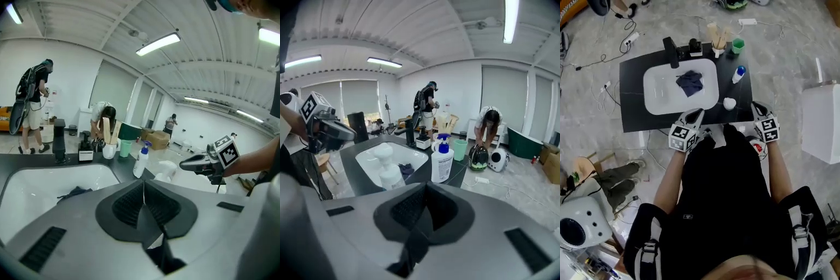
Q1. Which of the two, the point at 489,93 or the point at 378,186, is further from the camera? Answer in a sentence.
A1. When the point at 489,93 and the point at 378,186 are compared by camera distance, the farther is the point at 489,93.

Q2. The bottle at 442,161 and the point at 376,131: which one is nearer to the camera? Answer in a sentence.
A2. Out of the bottle at 442,161 and the point at 376,131, closest to the camera is the bottle at 442,161.

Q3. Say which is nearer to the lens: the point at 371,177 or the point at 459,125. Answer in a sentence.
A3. Comparing the point at 371,177 and the point at 459,125, the smaller distance from the camera belongs to the point at 371,177.

